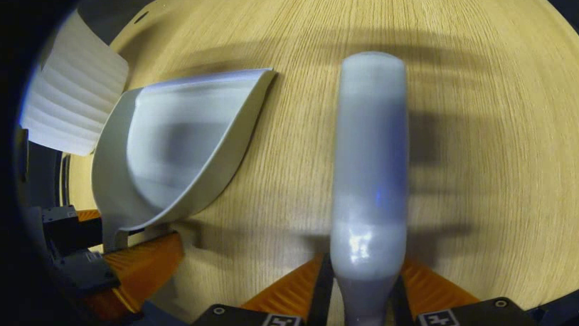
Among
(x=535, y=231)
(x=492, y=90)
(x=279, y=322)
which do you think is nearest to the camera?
(x=279, y=322)

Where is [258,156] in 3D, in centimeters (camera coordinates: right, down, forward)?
(-2.6, -0.6, 18.8)

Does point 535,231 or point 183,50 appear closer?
point 535,231

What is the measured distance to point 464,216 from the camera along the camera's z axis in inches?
4.90

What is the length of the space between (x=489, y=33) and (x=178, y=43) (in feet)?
1.438

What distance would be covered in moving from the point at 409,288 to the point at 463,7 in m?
0.334

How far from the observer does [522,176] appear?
0.108 metres

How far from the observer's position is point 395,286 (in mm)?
91

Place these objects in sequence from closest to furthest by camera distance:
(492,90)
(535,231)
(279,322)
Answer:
1. (279,322)
2. (535,231)
3. (492,90)

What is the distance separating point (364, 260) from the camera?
0.088m

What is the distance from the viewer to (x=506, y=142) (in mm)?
119

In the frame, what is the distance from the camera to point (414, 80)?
6.19 inches

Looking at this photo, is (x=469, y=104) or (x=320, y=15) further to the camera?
(x=320, y=15)

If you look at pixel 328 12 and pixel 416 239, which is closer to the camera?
pixel 416 239

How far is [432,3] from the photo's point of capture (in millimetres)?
166

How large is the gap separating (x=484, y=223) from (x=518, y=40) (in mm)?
250

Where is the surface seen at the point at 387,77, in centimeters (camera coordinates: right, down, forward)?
(4.7, -4.9, 9.9)

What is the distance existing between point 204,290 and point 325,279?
0.546 feet

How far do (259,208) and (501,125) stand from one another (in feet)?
0.710

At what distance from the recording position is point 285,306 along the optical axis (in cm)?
8.2

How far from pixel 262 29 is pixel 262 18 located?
30mm

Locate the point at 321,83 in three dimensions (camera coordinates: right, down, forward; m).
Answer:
(0.025, -0.077, 0.183)

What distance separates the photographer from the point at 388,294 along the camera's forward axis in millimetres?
93
